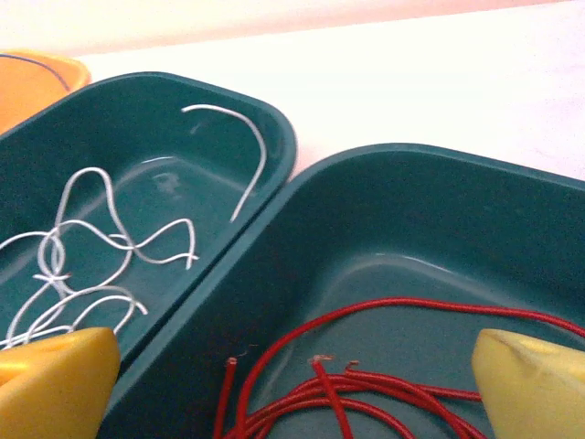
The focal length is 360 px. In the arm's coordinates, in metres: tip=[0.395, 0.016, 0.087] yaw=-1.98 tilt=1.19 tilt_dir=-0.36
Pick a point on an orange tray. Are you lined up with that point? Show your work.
Orange tray: at (31, 87)
Spot straight below the gripper: (316, 414)
Offset right in the picture ≈ -0.237 m
Offset up in the picture ≈ 0.253 m
Picture right, in the arm's axes = (cos(yaw), sin(yaw)) = (cos(-1.98), sin(-1.98)) = (-0.398, -0.917)
Picture up, in the arm's axes = (-sin(yaw), cos(yaw)) = (0.917, -0.398)
Move = offset right * picture right + offset up * picture up = -0.237 * (-0.398, -0.917) + 0.253 * (0.917, -0.398) = (0.326, 0.117) m
Goal = tip + move = (0.395, 0.016) + (0.326, 0.117) = (0.721, 0.133) m
Length of the move = sqrt(0.326^2 + 0.117^2) = 0.346 m
Lined up (within 0.02 m)? 0.346 >= 0.02, so no
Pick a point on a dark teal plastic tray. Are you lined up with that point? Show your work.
Dark teal plastic tray: at (382, 219)
Spot straight below the gripper: (316, 414)
Offset right in the picture ≈ 0.037 m
Offset up in the picture ≈ 0.079 m
Picture right, in the arm's axes = (cos(yaw), sin(yaw)) = (cos(-1.98), sin(-1.98)) = (-0.398, -0.917)
Picture up, in the arm's axes = (-sin(yaw), cos(yaw)) = (0.917, -0.398)
Move = offset right * picture right + offset up * picture up = 0.037 * (-0.398, -0.917) + 0.079 * (0.917, -0.398) = (0.058, -0.065) m
Goal = tip + move = (0.395, 0.016) + (0.058, -0.065) = (0.453, -0.049) m
Length of the move = sqrt(0.058^2 + (-0.065)^2) = 0.087 m
Lined up (within 0.02 m)? 0.087 >= 0.02, so no
